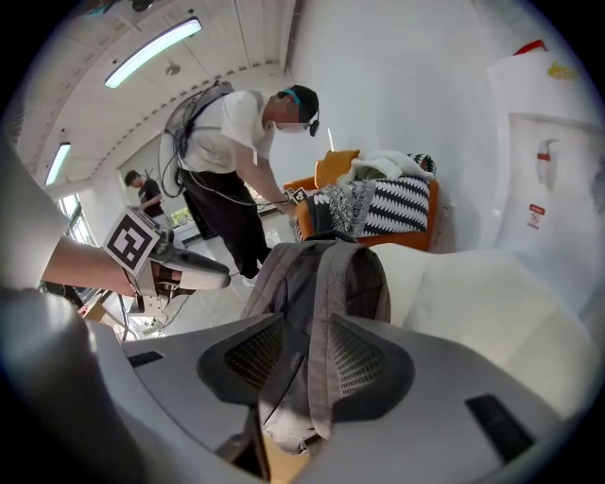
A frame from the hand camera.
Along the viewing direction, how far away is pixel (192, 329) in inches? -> 27.4 in
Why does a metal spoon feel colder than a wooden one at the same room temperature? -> Metal conducts heat away from your skin faster than wood does.
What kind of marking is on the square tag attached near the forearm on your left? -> A black-and-white fiducial marker pattern
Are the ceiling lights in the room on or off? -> The ceiling lights are on.
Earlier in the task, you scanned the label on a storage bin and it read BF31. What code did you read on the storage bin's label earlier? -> The storage bin's label read BF31.
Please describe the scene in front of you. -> A grey backpack is right in front of you in a bright, white-walled room. Beyond it, a person in a white top and dark cap leans over an orange seat piled with blankets and a cushion. Another person in dark clothing is in the background, and a fire extinguisher is by the wall on the right.
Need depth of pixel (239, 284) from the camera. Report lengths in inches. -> 40.2 in
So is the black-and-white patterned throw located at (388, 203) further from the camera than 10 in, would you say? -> yes
